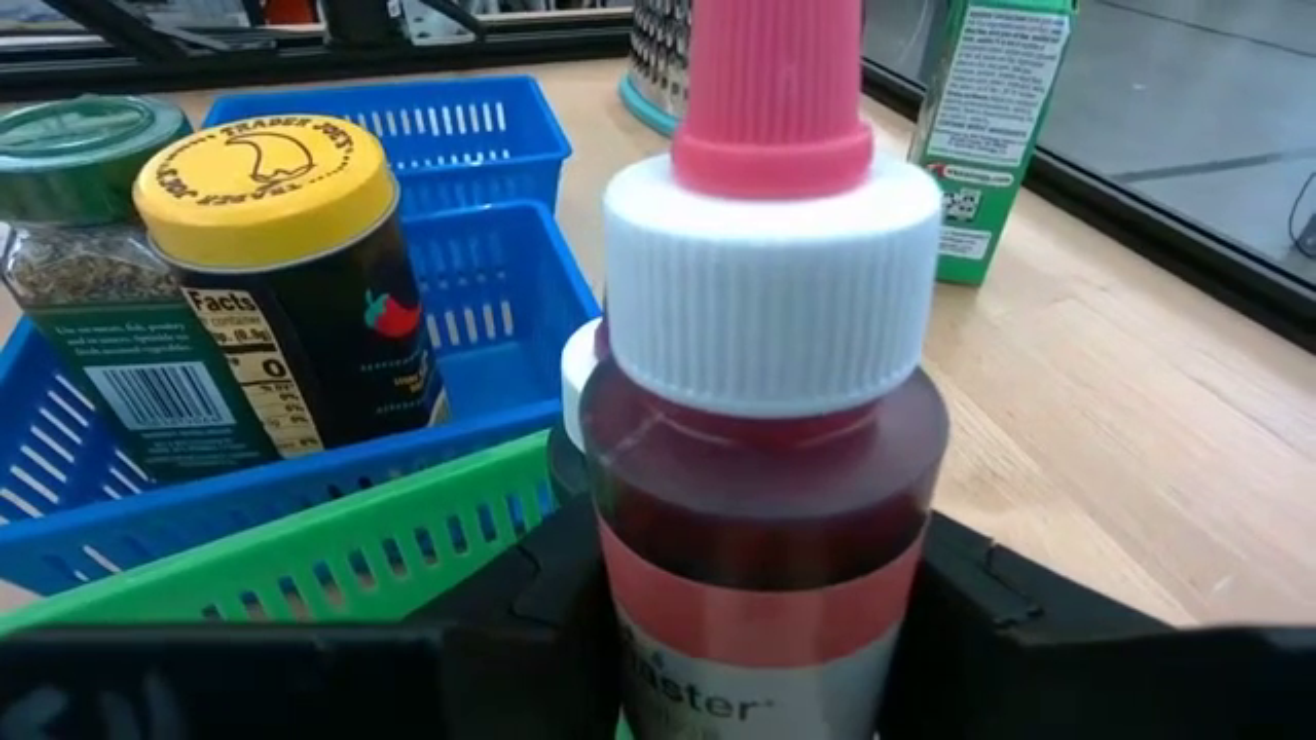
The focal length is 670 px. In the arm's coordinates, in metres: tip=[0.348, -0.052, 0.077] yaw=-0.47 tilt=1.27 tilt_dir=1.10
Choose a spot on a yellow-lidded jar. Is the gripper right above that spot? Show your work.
Yellow-lidded jar: pixel (268, 196)
Where the gripper would land: (708, 722)
Offset right in the image ≈ -0.087 m
Offset up in the image ≈ 0.048 m
Image right, in the arm's axes = (cos(yaw), sin(yaw)) = (cos(-0.47), sin(-0.47)) = (0.892, -0.453)
Image up, in the arm's axes = (-sin(yaw), cos(yaw)) = (0.453, 0.892)
Move = offset right × image right + offset up × image up = -0.087 × (0.892, -0.453) + 0.048 × (0.453, 0.892) = (-0.056, 0.082) m
Goal = tip + move = (0.348, -0.052) + (-0.056, 0.082) = (0.292, 0.030) m
Distance to move = √((-0.056)² + 0.082²) = 0.099 m
Lined up (within 0.02 m)? 0.099 ≥ 0.02, so no
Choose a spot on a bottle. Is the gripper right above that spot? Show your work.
Bottle: pixel (765, 424)
Where the gripper would land: (708, 722)
Offset right in the image ≈ -0.001 m
Offset up in the image ≈ -0.033 m (measured parallel to the ground, though from here the point appears above the landing spot)
Image right, in the arm's axes = (cos(yaw), sin(yaw)) = (cos(-0.47), sin(-0.47)) = (0.892, -0.453)
Image up, in the arm's axes = (-sin(yaw), cos(yaw)) = (0.453, 0.892)
Move = offset right × image right + offset up × image up = -0.001 × (0.892, -0.453) + (-0.033) × (0.453, 0.892) = (-0.016, -0.029) m
Goal = tip + move = (0.348, -0.052) + (-0.016, -0.029) = (0.332, -0.081) m
Distance to move = √((-0.016)² + (-0.029)²) = 0.033 m
Lined up (within 0.02 m)? 0.033 ≥ 0.02, so no
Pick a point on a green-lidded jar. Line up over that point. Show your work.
Green-lidded jar: pixel (85, 274)
Where the gripper would land: (708, 722)
Offset right in the image ≈ -0.143 m
Offset up in the image ≈ 0.059 m
Image right, in the arm's axes = (cos(yaw), sin(yaw)) = (cos(-0.47), sin(-0.47)) = (0.892, -0.453)
Image up, in the arm's axes = (-sin(yaw), cos(yaw)) = (0.453, 0.892)
Move = offset right × image right + offset up × image up = -0.143 × (0.892, -0.453) + 0.059 × (0.453, 0.892) = (-0.101, 0.117) m
Goal = tip + move = (0.348, -0.052) + (-0.101, 0.117) = (0.247, 0.065) m
Distance to move = √((-0.101)² + 0.117²) = 0.155 m
Already lined up (within 0.02 m)? 0.155 ≥ 0.02, so no
